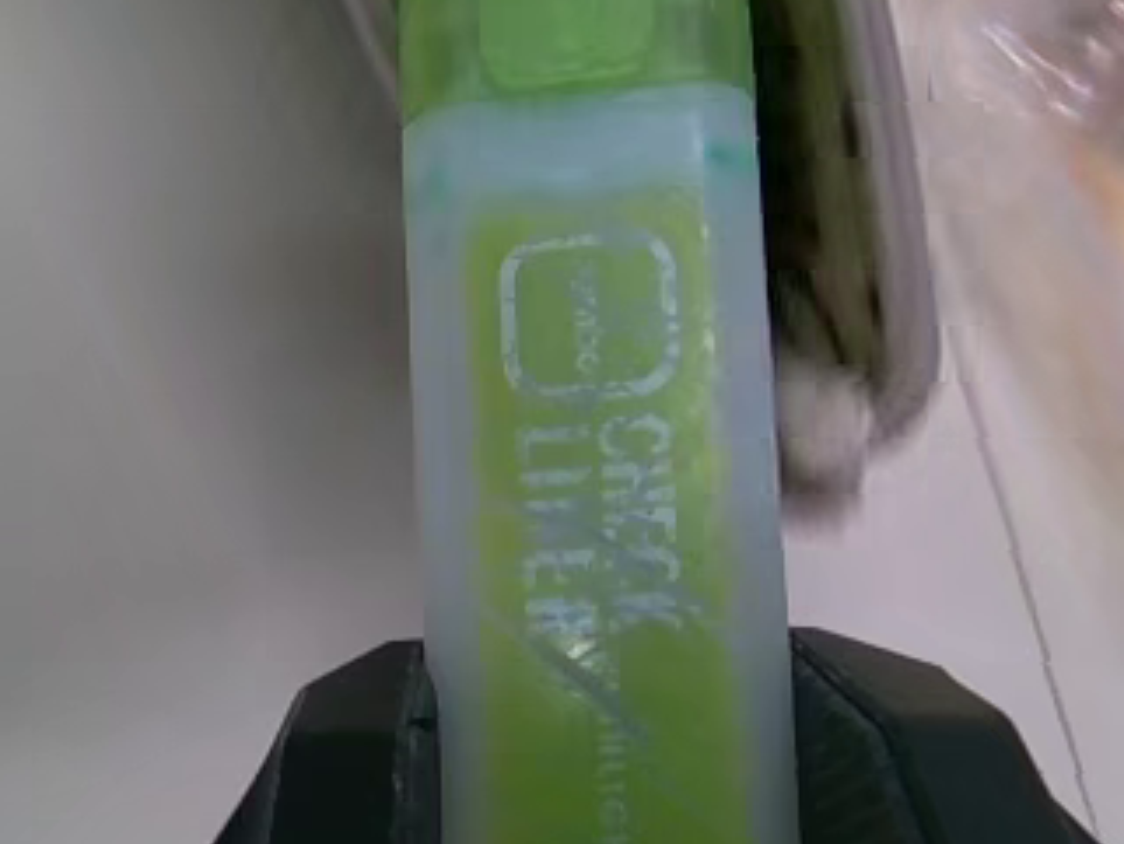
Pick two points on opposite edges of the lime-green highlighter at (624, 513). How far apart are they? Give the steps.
Actual size ~ 2.2 cm
Edges: (427, 524), (776, 506)
Size in the image = sqrt((776 - 427)**2 + (524 - 506)**2) = 349 px
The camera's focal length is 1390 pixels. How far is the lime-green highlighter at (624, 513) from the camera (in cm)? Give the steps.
Distance = focal length * actual size / size in the image = 1390 * 2.2 / 349 = 8.8 cm
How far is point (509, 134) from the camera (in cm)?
8.8
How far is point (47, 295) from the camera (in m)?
0.146
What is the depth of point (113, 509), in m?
0.145
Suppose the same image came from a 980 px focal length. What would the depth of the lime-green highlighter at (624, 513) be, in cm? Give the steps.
Distance = focal length * actual size / size in the image = 980 * 2.2 / 349 = 6.2 cm
